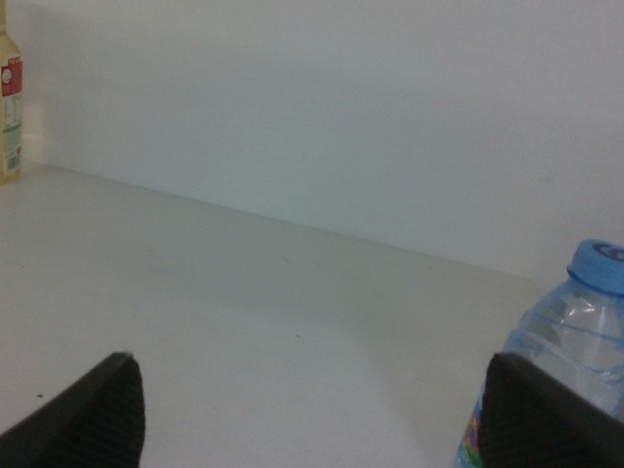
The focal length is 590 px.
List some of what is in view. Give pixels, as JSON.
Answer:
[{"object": "blue-capped water bottle", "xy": [566, 351]}]

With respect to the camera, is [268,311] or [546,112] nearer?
[268,311]

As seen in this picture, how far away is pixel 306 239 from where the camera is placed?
63.1 centimetres

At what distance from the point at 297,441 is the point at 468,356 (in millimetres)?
191

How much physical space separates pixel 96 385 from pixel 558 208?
0.600 m

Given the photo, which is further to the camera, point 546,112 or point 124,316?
point 546,112

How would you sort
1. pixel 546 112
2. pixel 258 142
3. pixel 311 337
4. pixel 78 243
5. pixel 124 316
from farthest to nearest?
pixel 258 142 > pixel 546 112 > pixel 78 243 > pixel 311 337 > pixel 124 316

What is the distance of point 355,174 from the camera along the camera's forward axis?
0.631m

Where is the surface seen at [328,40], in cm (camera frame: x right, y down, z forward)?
(1.6, -18.9, 57.7)

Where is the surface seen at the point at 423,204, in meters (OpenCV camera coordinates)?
(0.119, -0.031, 0.636)

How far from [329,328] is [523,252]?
0.275 metres

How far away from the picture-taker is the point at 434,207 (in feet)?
2.085

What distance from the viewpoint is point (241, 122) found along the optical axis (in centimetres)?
62.3

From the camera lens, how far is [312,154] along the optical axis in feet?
2.057

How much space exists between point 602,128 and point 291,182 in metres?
0.311

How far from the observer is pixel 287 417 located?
37.3 centimetres

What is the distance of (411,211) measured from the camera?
0.641m

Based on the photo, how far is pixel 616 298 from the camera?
10.52 inches
